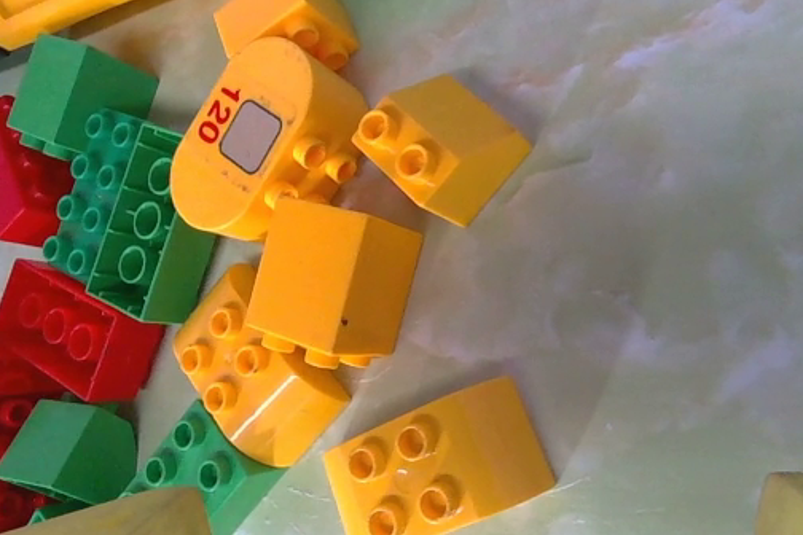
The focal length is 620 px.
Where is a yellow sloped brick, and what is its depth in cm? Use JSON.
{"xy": [438, 467], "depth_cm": 15.8}
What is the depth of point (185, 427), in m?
0.192
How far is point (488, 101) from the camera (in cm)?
18.9
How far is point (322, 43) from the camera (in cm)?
20.0
